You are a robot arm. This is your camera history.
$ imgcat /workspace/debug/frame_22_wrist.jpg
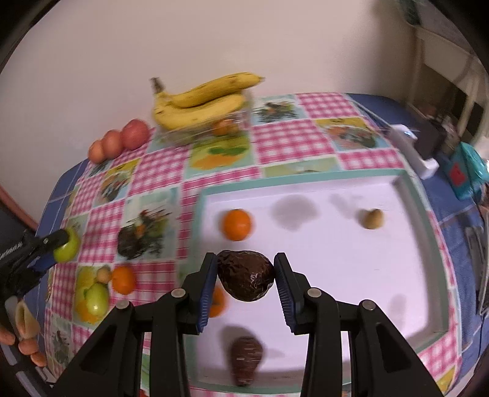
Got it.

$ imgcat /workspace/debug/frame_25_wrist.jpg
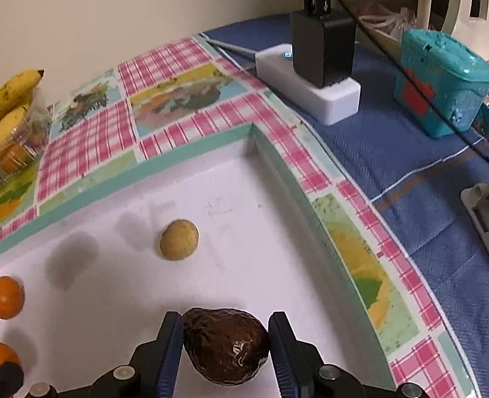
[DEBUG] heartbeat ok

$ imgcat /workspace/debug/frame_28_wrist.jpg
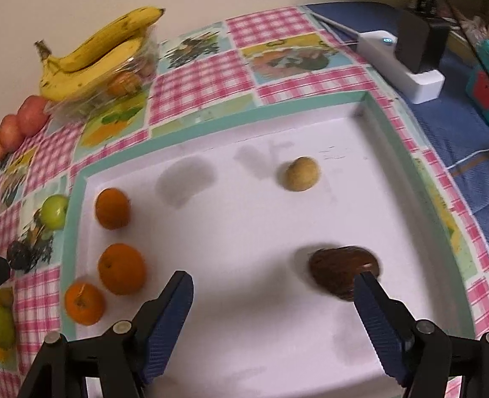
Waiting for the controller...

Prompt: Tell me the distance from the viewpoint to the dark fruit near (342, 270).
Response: 136 mm, roughly.

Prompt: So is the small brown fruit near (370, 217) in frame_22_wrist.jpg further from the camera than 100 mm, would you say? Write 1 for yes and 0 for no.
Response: 1

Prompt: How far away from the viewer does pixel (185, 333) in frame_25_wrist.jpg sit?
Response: It's 107 mm away.

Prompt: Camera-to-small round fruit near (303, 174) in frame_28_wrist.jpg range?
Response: Depth: 180 mm.

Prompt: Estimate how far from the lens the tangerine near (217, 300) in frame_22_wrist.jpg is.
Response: Maybe 159 mm.

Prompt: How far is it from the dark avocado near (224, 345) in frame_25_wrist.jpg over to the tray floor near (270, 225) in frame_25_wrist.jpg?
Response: Estimated: 97 mm.

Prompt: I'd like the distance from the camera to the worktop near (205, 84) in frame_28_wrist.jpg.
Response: I'd say 276 mm.

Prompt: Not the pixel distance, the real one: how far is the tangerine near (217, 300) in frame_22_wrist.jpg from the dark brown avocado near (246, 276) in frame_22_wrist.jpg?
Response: 73 mm

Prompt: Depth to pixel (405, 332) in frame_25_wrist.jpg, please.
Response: It's about 134 mm away.

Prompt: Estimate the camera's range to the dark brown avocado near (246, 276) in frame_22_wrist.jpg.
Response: Roughly 106 mm from the viewpoint.

